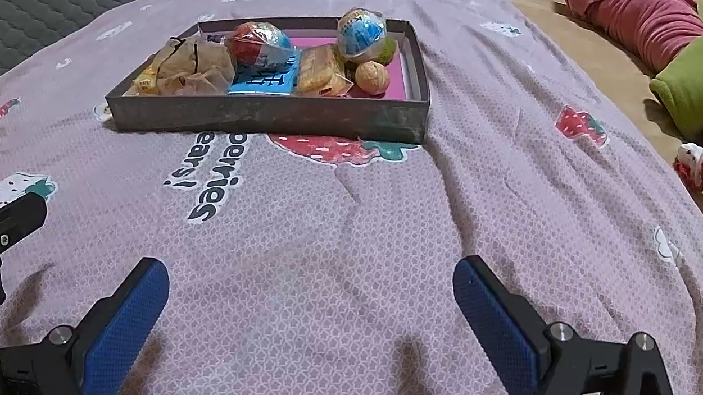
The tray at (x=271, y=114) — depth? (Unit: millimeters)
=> 277 mm
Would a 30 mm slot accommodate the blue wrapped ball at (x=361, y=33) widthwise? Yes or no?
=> no
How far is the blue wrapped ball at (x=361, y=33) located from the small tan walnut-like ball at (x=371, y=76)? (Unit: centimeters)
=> 4.3 cm
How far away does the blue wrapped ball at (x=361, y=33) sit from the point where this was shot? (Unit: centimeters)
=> 30.3 cm
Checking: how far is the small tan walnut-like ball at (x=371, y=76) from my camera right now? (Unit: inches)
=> 12.0 in
